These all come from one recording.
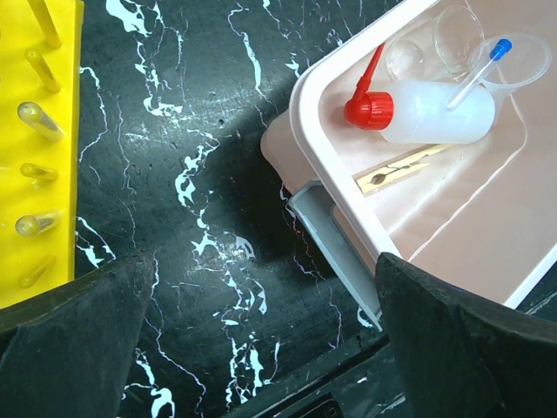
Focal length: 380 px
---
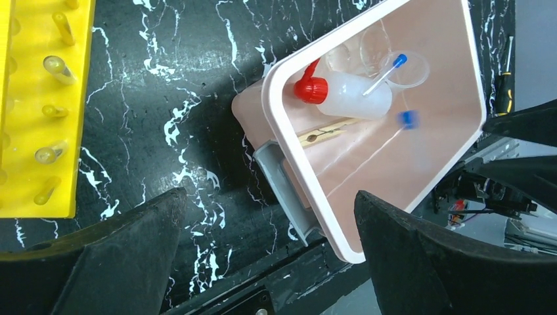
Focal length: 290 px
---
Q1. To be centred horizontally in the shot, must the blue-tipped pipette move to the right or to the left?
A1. Left.

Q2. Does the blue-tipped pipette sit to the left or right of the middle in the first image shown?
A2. Right.

